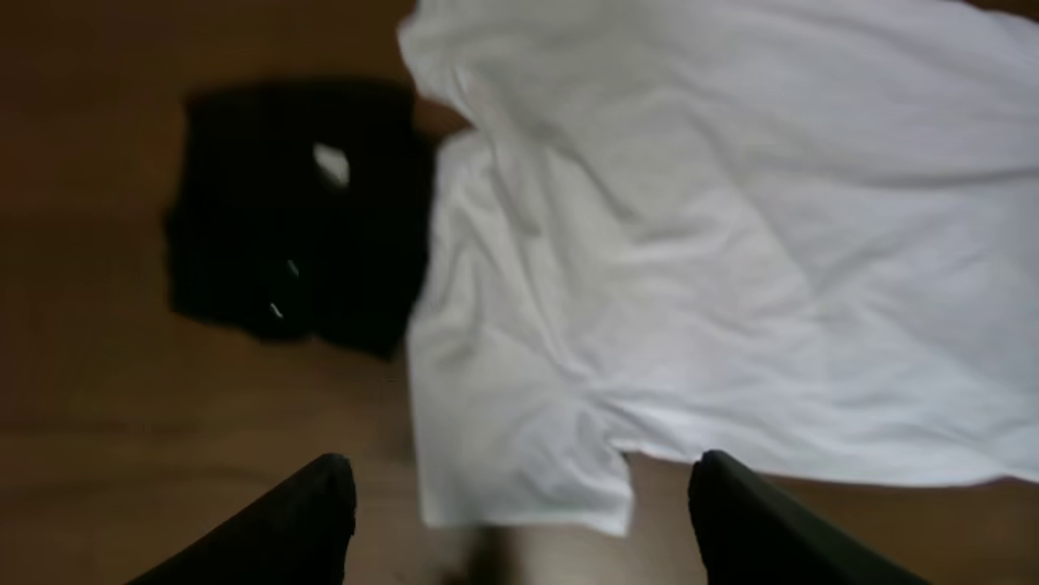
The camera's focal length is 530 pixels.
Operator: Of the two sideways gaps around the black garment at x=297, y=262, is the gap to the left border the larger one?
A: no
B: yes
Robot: A
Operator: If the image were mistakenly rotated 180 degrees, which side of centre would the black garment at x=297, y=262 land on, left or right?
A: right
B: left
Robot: A
